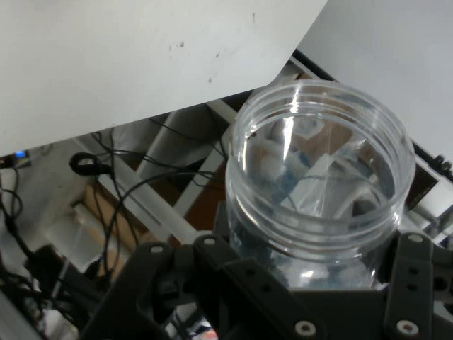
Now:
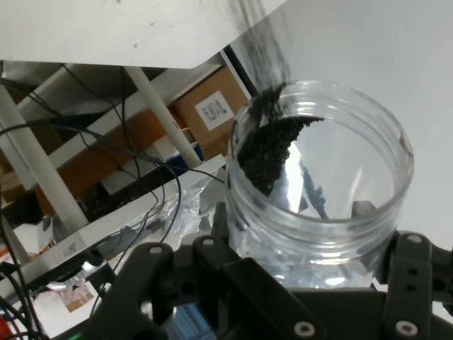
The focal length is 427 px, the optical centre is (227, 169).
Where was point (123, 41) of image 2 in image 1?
[198, 79]
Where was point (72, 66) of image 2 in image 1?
[169, 122]
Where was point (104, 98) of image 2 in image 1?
[205, 141]
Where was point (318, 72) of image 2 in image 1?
[398, 40]
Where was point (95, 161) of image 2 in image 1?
[213, 199]
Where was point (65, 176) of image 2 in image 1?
[192, 221]
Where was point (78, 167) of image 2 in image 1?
[200, 209]
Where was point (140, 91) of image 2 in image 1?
[232, 123]
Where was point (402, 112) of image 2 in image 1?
out of view
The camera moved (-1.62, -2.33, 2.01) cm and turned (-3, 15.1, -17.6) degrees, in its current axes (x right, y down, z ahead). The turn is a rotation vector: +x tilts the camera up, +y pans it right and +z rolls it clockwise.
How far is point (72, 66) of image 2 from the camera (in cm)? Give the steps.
Same point in image 1: (169, 122)
Lens distortion: small
Corrected for the turn = (169, 122) rotated by (3, -15.1, 17.6) degrees = (71, 61)
Parallax in y = 61 - 66 = -5 px, too small to triangulate
Depth ≈ 128.8 cm
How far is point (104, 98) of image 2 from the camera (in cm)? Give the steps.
Same point in image 1: (205, 141)
Lens distortion: small
Corrected for the turn = (205, 141) rotated by (3, -15.1, 17.6) degrees = (103, 93)
Parallax in y = 93 - 98 = -5 px, too small to triangulate
Depth ≈ 164.6 cm
